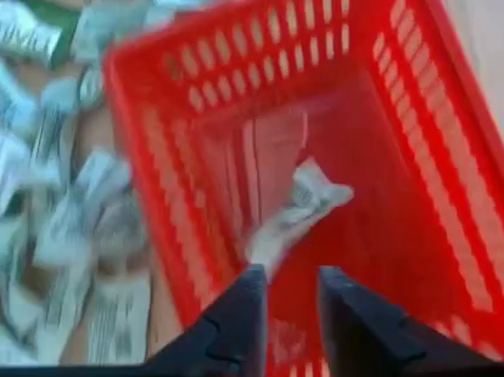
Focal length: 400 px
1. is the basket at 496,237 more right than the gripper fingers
Yep
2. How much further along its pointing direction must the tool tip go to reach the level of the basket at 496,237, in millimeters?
Ignoring sideways offset, the basket at 496,237 is ahead of the fingertips along the approach axis by 26 mm.
